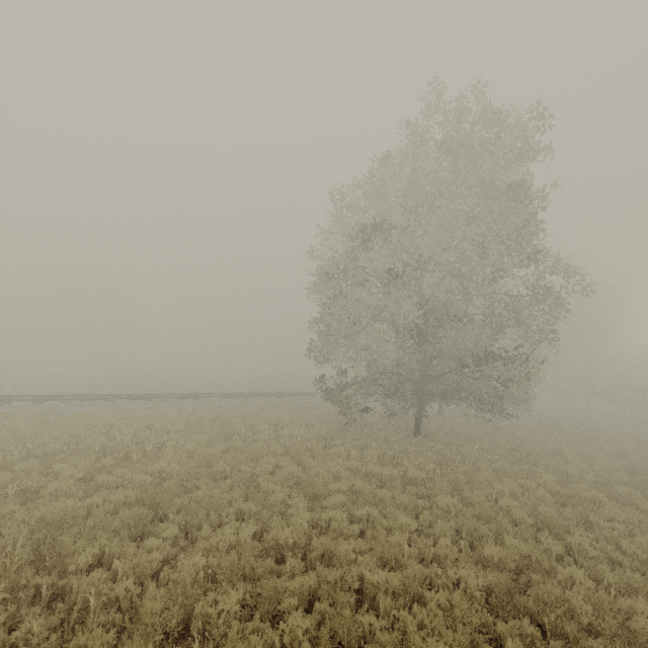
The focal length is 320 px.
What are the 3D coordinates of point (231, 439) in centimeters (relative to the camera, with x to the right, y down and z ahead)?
(-413, 517, 1444)

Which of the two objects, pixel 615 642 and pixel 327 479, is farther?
pixel 327 479

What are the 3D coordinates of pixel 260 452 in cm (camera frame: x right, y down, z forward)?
(-242, 490, 1239)

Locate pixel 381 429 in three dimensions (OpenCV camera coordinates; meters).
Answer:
(3.36, 6.21, 19.02)

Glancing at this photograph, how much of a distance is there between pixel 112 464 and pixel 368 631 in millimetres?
8889

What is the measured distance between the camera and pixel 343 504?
27.6 ft

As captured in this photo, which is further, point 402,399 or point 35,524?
point 402,399

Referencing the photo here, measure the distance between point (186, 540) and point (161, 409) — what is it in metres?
14.1

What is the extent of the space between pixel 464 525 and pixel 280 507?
181 inches

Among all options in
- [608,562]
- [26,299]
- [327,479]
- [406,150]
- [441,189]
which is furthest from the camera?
[26,299]

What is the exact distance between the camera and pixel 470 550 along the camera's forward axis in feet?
24.2

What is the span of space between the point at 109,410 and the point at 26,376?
67.7 ft

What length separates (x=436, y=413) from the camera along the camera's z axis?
1035 inches

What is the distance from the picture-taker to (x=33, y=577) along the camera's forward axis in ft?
18.6

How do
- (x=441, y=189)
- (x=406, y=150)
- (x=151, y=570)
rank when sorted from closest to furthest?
(x=151, y=570) < (x=441, y=189) < (x=406, y=150)

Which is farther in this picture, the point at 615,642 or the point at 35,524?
the point at 35,524

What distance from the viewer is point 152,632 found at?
440cm

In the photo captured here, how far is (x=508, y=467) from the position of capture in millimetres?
13562

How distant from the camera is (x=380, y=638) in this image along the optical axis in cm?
475
